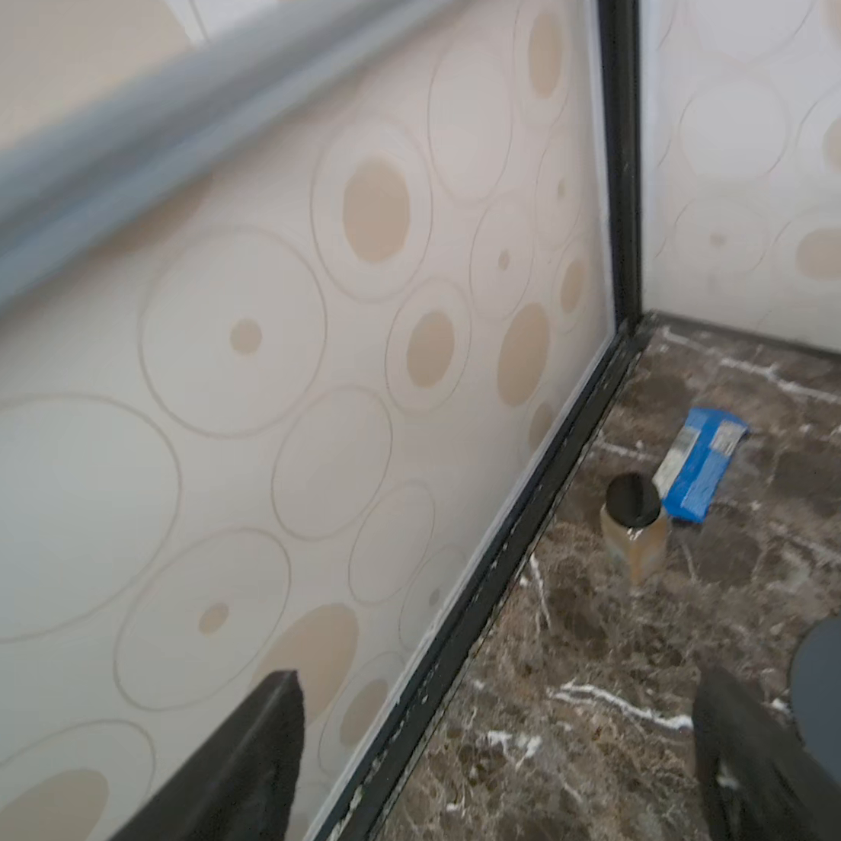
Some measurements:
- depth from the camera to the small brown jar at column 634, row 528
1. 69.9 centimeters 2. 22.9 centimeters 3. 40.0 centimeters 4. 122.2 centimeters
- 3
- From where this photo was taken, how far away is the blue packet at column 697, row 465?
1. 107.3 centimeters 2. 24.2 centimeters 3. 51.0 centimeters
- 3
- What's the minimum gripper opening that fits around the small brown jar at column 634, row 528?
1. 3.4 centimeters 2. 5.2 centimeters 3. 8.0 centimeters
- 2
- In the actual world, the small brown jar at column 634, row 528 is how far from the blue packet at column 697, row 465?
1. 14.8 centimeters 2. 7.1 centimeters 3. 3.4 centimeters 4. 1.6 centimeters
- 1
